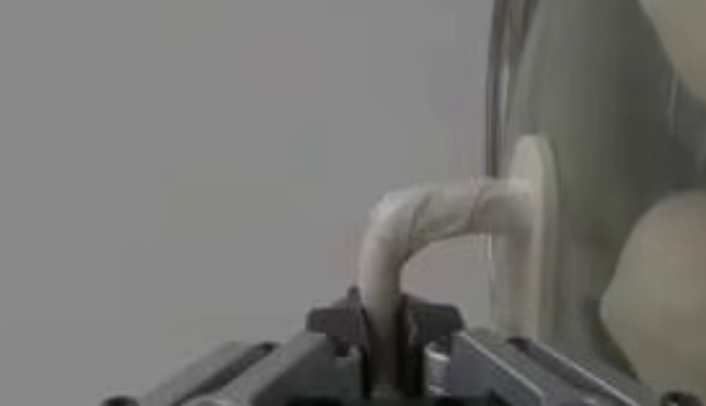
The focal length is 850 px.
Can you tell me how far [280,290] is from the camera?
1.609 ft

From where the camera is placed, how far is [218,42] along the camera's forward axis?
486 mm

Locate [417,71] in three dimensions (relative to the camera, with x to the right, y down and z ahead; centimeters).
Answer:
(3.9, -8.0, 51.0)

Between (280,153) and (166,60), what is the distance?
0.084m

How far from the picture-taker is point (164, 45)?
47.9cm

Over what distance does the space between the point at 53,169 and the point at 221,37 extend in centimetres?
12.0

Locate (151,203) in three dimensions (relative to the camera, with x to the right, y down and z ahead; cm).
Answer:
(-11.3, -0.1, 47.5)

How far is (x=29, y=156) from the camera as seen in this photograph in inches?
18.24

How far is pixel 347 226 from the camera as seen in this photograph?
19.63 inches

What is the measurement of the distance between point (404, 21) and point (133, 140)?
0.176 metres

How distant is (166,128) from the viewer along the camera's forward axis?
0.476m

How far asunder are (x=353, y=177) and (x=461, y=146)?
0.070 metres

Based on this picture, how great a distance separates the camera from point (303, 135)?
0.492 metres

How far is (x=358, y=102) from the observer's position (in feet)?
1.644

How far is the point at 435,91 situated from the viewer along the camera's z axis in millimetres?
512

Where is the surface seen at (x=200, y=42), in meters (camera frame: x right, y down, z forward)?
(-0.088, -0.093, 0.483)
